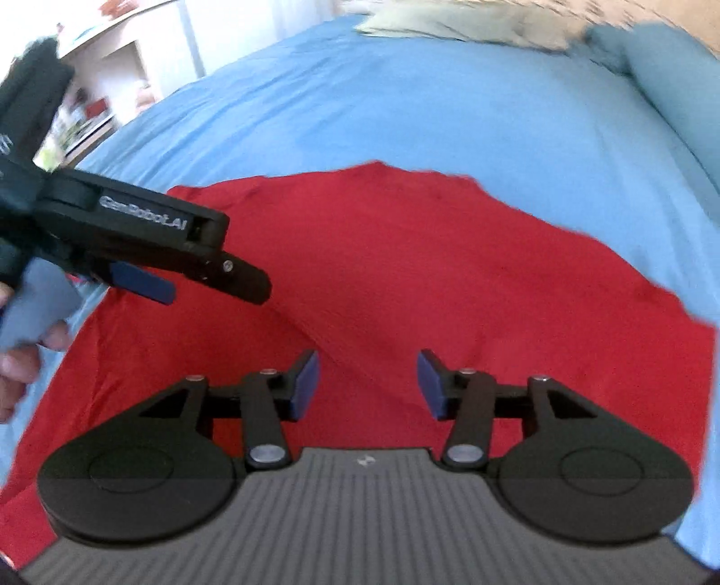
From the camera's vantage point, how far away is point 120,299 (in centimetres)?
26.8

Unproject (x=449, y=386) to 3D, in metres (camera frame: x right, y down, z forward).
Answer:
(0.025, 0.027, 0.100)

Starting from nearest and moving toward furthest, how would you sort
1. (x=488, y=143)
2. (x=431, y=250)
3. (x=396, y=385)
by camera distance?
(x=396, y=385) < (x=431, y=250) < (x=488, y=143)

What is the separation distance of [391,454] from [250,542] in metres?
0.032

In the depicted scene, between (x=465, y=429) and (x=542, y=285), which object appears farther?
(x=542, y=285)

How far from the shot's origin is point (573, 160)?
1.161ft

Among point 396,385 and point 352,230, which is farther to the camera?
point 352,230

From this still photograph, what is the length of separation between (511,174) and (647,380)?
10.64 inches

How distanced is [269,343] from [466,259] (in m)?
0.156

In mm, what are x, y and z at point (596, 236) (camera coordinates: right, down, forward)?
(210, -58, 253)

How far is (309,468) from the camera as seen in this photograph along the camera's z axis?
0.184 feet

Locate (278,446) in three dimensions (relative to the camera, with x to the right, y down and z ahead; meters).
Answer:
(-0.018, 0.030, 0.063)

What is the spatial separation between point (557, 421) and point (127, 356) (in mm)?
289

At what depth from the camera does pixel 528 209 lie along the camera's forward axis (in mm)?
292

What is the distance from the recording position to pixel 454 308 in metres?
0.216

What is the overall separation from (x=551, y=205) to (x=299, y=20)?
147.0cm

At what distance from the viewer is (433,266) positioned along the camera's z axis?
0.812ft

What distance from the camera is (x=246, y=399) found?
0.082 m

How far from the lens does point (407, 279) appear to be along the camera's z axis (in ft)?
0.789

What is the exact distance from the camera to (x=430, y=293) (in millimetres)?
228

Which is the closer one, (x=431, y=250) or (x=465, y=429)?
(x=465, y=429)

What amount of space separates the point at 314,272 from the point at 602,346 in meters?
0.215

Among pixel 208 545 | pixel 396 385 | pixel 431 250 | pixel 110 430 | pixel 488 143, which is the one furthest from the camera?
pixel 488 143
